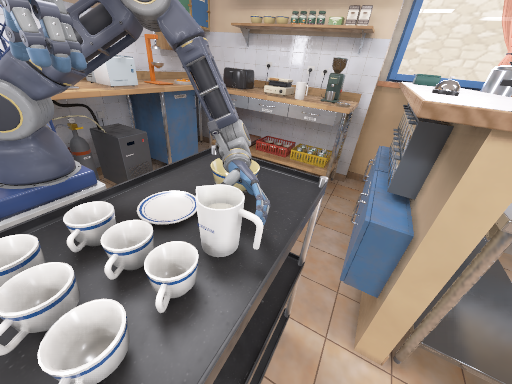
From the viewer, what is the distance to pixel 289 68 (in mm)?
2451

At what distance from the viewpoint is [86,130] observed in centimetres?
207.9

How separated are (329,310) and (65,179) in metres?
1.320

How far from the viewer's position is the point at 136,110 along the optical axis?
7.726 ft

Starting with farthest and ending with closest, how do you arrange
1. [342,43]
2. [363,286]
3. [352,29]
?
1. [342,43]
2. [352,29]
3. [363,286]

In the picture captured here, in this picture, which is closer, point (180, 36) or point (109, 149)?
point (180, 36)

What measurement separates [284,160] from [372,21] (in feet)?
4.762

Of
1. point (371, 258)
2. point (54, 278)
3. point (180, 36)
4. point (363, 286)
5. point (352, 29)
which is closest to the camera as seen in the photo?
point (54, 278)

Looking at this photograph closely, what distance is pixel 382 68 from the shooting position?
2232 mm

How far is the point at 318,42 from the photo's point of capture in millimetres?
2220

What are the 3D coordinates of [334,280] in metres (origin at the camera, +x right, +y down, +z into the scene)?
(0.505, 0.570, 1.415)

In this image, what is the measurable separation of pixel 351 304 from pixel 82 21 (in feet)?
5.166

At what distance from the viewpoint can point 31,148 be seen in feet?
1.477

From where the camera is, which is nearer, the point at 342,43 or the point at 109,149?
the point at 109,149

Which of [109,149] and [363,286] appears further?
[109,149]

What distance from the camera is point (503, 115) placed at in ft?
1.553

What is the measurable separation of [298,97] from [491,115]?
171.6 centimetres

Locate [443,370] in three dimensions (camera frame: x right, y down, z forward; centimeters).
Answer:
(87.7, 83.5, 102.8)

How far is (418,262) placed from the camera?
74.2 centimetres

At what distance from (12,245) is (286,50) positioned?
271.2cm

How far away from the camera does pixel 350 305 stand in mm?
1273

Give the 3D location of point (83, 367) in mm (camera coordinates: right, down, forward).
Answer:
(-158, 161, 201)

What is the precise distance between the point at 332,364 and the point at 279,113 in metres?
1.922
